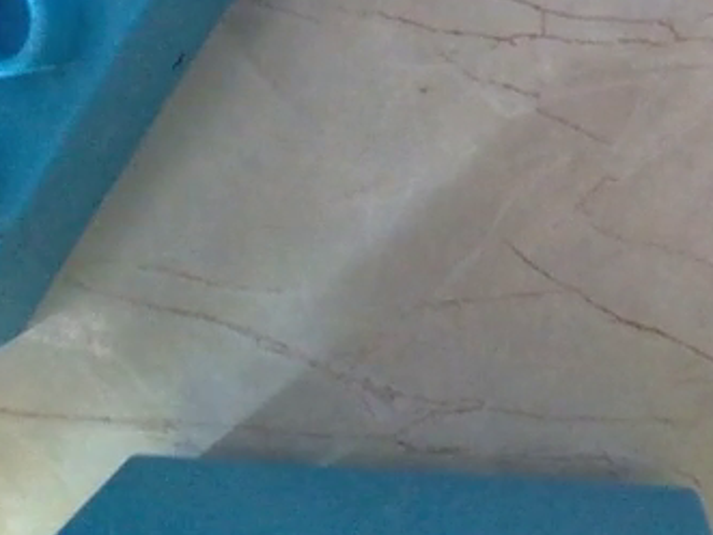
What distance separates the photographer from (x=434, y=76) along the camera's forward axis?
8.6cm

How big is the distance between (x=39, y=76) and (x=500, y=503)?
5.9cm

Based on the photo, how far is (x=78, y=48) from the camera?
7.2cm

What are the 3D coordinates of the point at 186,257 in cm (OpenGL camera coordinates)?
(-1.9, 0.1, -9.7)

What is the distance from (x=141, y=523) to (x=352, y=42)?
5.3 centimetres

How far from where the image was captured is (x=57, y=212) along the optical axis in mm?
86

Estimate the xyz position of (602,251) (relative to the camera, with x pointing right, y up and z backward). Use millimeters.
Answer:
(26, 2, -87)

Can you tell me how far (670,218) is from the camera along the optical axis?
0.277ft

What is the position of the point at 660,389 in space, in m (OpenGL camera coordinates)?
(0.033, -0.013, -0.090)

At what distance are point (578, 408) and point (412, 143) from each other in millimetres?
34

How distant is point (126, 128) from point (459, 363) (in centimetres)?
4.2

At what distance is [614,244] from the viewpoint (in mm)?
86

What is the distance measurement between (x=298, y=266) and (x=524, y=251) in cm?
2.5

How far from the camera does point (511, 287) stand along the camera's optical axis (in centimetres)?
9.0

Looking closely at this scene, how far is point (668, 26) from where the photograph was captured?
80 mm

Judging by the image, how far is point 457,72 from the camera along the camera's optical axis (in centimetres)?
8.5

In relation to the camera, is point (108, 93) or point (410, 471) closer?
point (108, 93)

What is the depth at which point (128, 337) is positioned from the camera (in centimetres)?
10.1

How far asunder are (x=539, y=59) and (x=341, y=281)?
0.03 metres

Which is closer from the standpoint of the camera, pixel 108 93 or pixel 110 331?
pixel 108 93
